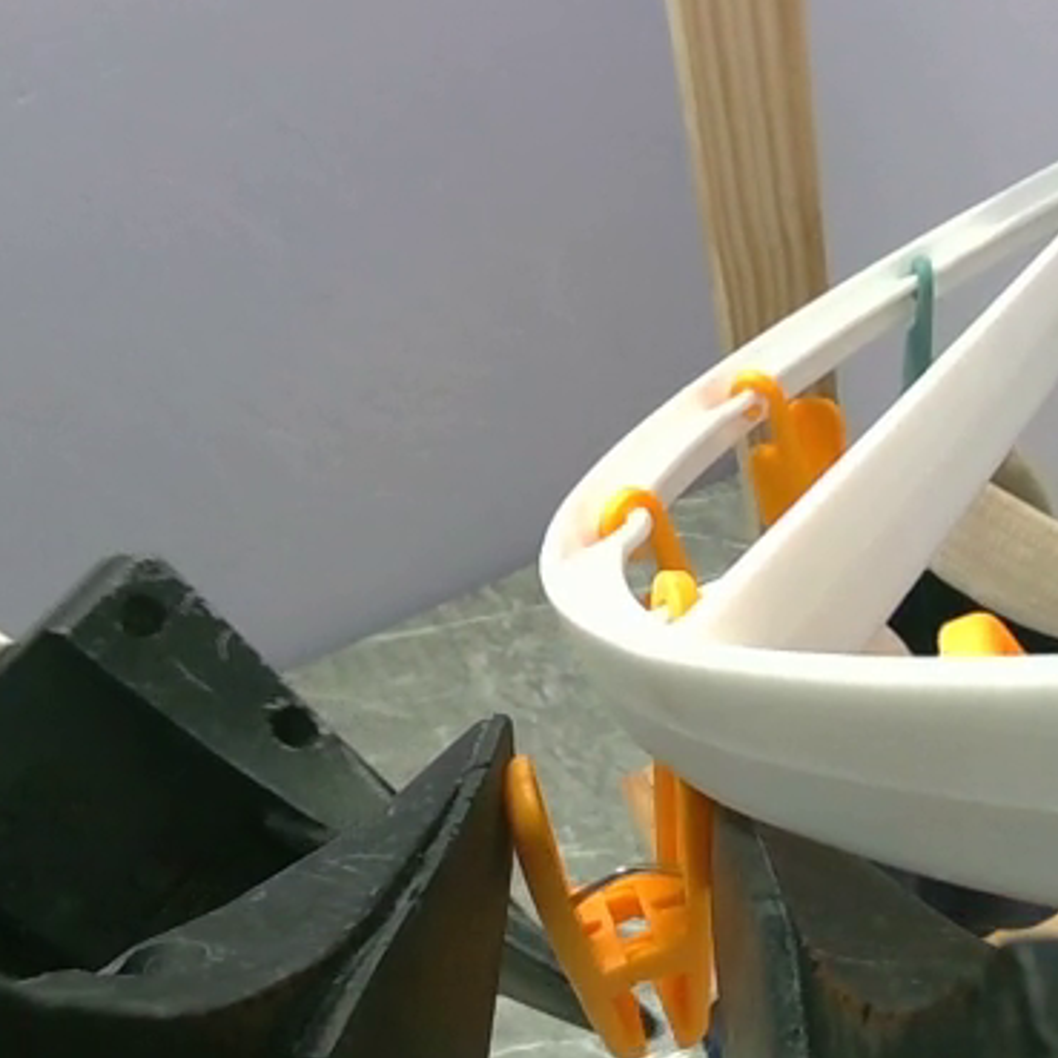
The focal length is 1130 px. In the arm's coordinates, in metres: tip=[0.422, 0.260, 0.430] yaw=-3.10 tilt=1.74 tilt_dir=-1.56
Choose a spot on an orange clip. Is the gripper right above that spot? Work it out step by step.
Orange clip: at (643, 944)
Where the gripper would land: (609, 750)
Offset right in the image ≈ 0.002 m
Offset up in the image ≈ -0.019 m
Image right, in the arm's axes = (cos(yaw), sin(yaw)) = (cos(-3.10), sin(-3.10)) = (-0.999, -0.042)
Image up, in the arm's axes = (-sin(yaw), cos(yaw)) = (0.042, -0.999)
Move = offset right · image right + offset up · image up = 0.002 · (-0.999, -0.042) + (-0.019) · (0.042, -0.999) = (-0.003, 0.019) m
Target = tip + move = (0.422, 0.260) + (-0.003, 0.019) = (0.419, 0.279) m
Distance to move = √((-0.003)² + 0.019²) = 0.019 m
Lined up (within 0.02 m)? 0.019 < 0.02, so yes
